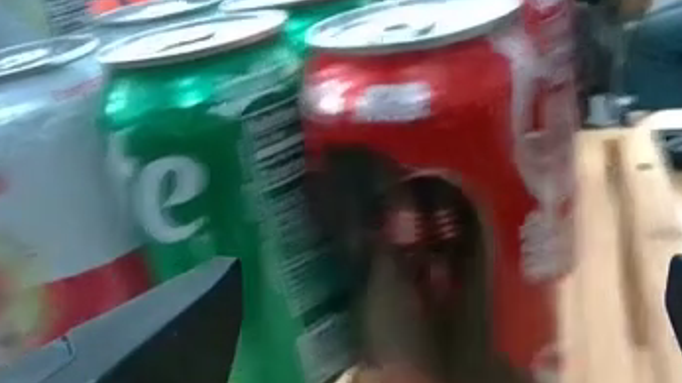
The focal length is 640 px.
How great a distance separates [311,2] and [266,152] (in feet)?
0.223

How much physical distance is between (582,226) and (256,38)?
184 mm

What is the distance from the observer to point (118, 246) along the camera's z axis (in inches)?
8.30

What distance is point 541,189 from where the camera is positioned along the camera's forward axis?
157 millimetres

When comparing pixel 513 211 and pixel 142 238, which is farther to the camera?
pixel 142 238

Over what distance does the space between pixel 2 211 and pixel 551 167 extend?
0.160 metres

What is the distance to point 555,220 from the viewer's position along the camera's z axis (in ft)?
0.541

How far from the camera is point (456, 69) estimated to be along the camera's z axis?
0.138m

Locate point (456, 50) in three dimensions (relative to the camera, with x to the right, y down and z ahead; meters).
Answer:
(0.026, -0.031, 0.139)

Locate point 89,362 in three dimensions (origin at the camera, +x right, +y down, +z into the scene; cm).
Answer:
(-2.7, 1.8, 7.2)

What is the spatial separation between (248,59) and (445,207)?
0.215ft

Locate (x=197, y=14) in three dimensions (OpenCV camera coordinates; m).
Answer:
(-0.054, -0.067, 0.246)

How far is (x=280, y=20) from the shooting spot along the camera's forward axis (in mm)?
178

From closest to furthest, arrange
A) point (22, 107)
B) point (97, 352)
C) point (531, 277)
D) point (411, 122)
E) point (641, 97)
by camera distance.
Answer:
1. point (97, 352)
2. point (411, 122)
3. point (531, 277)
4. point (22, 107)
5. point (641, 97)

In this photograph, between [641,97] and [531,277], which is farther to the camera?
[641,97]

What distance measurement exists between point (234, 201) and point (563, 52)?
0.120m

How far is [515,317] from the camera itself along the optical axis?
0.161m

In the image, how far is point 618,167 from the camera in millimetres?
331

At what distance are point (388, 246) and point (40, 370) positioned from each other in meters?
0.096

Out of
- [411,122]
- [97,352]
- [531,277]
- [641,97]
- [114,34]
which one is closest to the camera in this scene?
[97,352]

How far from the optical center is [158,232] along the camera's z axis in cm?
18.4

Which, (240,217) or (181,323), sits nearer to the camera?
(181,323)

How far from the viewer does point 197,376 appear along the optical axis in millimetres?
91
